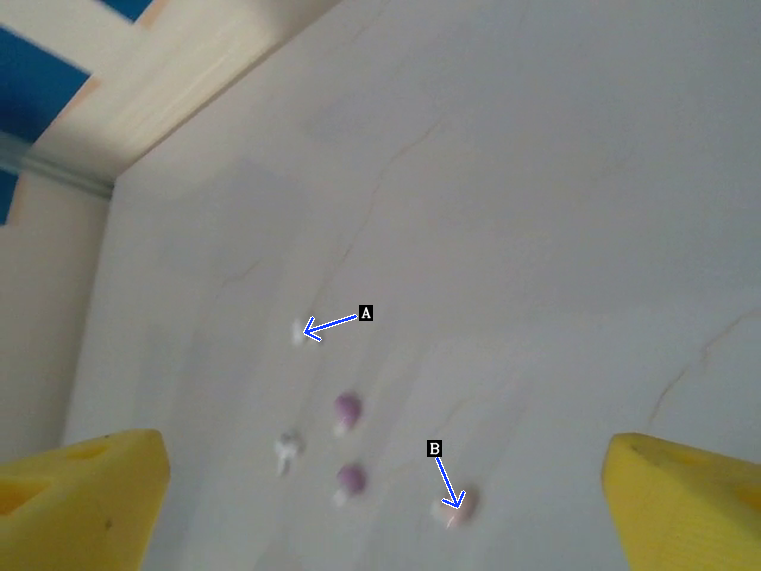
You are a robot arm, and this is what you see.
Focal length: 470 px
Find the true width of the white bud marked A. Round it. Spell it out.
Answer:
three centimetres
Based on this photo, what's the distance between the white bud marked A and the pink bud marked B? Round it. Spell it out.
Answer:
nineteen centimetres
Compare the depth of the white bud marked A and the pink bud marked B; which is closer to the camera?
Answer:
the pink bud
